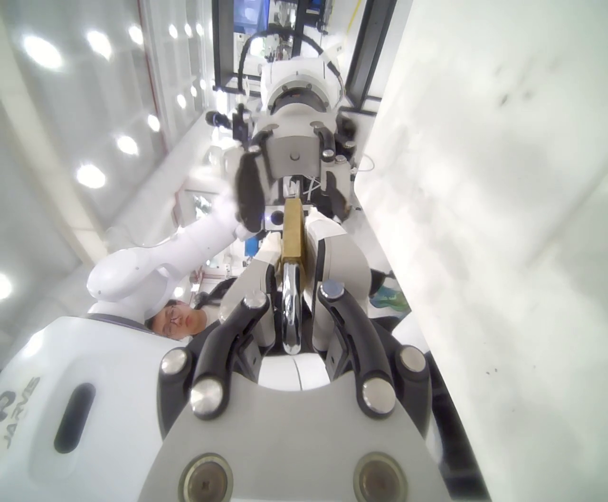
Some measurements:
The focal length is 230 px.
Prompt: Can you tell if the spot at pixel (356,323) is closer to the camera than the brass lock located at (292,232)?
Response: Yes

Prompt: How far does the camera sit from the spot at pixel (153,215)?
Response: Around 431.9 cm

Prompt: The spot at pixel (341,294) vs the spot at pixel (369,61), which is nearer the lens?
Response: The spot at pixel (341,294)

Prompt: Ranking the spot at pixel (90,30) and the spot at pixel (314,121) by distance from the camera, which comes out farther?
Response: The spot at pixel (90,30)

